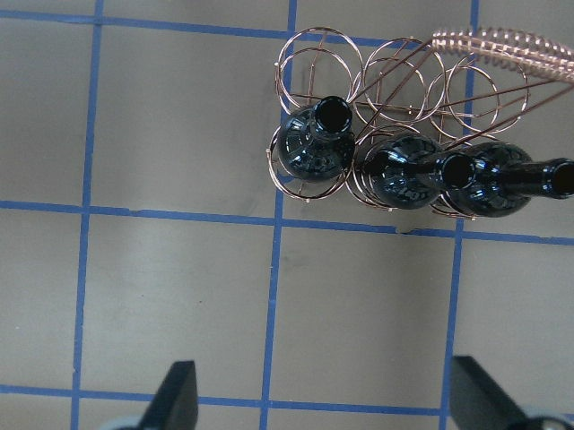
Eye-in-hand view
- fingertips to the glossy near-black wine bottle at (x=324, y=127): 16.7 centimetres
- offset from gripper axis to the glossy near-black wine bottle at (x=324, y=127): right: 1.1 centimetres, up: 10.6 centimetres
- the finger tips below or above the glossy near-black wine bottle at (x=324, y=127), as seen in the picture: below
